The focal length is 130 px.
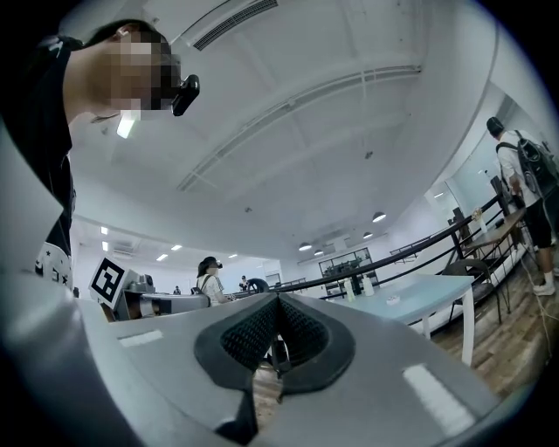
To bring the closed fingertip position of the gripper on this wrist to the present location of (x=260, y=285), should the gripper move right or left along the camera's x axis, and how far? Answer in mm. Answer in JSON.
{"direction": "left", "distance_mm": 136}

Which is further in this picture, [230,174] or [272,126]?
[230,174]

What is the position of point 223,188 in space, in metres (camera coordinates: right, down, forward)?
(-1.453, -1.000, 3.299)

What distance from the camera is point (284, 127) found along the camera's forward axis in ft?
7.342

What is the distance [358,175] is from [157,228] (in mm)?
5796

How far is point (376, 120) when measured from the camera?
2163 millimetres

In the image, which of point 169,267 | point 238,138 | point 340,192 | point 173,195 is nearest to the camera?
point 238,138

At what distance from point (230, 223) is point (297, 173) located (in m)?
2.504

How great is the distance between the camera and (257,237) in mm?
4983

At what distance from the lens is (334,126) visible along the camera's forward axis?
91.32 inches

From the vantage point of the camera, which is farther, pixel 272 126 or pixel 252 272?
pixel 252 272

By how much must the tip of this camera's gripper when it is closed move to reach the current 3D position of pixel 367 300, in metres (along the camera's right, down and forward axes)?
(0.752, 0.573, 0.787)

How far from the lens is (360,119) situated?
215.5 centimetres

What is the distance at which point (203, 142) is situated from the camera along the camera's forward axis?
1.951 m

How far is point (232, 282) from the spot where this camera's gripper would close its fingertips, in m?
6.729

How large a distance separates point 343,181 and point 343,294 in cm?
374.2

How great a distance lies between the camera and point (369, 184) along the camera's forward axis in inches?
169.06

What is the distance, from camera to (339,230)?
676.2 cm

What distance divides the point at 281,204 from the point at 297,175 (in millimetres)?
1322

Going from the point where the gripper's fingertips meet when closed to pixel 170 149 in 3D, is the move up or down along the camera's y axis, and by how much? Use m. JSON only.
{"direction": "up", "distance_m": 1.458}

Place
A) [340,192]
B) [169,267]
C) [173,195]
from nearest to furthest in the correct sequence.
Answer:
[173,195] < [340,192] < [169,267]

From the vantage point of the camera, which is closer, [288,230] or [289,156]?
[289,156]

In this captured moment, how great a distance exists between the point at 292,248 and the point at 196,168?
19.066 feet

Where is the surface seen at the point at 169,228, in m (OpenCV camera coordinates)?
(-2.514, 0.059, 2.585)

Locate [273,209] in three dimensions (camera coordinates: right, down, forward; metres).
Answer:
(-0.147, -0.562, 4.683)

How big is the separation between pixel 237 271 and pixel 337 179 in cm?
586.9

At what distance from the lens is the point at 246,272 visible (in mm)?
6127
